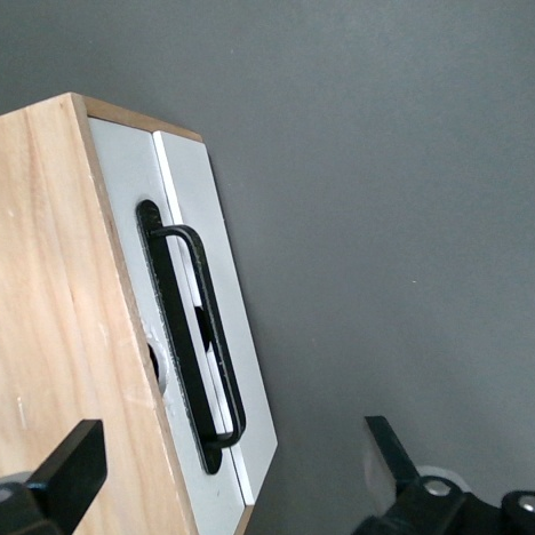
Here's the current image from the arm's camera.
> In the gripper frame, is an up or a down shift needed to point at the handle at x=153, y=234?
up
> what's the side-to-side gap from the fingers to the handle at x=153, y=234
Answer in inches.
2.5in left
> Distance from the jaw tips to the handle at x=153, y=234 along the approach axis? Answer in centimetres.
14.3cm
